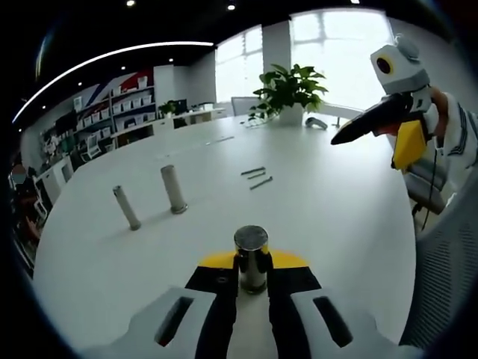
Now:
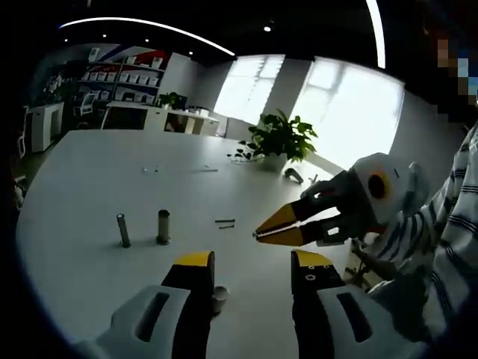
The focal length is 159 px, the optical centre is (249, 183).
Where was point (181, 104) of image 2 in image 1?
[183, 107]
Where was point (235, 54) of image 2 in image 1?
[214, 43]
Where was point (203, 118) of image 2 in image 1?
[209, 111]
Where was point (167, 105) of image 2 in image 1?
[170, 114]
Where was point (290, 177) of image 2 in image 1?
[313, 126]
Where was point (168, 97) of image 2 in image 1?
[167, 106]
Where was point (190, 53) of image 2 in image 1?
[171, 60]
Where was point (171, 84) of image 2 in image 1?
[165, 94]
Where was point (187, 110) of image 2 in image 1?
[190, 110]
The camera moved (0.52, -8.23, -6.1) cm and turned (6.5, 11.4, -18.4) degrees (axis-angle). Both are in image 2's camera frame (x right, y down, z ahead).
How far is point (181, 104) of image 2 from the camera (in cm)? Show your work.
Match in image 1: (183, 107)
Lens distortion: too large to triangulate
Estimated depth ≈ 309.6 cm
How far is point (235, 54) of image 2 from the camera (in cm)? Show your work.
Match in image 1: (214, 43)
Lens distortion: too large to triangulate
Estimated depth ≈ 329.0 cm
